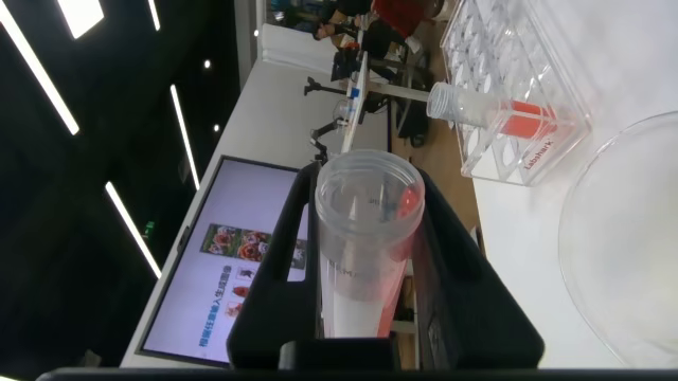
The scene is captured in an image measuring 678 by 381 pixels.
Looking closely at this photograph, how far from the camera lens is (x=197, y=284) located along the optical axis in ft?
9.097

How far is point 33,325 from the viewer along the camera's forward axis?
344.1 centimetres

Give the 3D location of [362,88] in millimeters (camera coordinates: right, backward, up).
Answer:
(204, -2347, 694)

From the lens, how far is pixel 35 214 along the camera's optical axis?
3.284m

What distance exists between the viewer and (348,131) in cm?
277.7

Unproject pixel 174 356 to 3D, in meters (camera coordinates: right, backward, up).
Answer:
(-1.145, -2.449, -1.203)

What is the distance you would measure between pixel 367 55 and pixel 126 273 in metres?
4.247

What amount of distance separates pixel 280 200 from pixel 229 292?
985mm

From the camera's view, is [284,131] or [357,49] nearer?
[357,49]

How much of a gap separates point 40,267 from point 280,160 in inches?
103.89

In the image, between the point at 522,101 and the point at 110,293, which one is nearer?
the point at 522,101

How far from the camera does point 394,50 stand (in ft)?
12.630

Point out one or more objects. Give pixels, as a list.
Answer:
- tube [366,243]

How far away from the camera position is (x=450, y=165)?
241.3 centimetres

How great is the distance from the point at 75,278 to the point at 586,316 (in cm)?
481.3

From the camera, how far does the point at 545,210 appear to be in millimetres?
311

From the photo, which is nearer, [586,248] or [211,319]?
[586,248]

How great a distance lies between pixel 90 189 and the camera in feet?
12.595
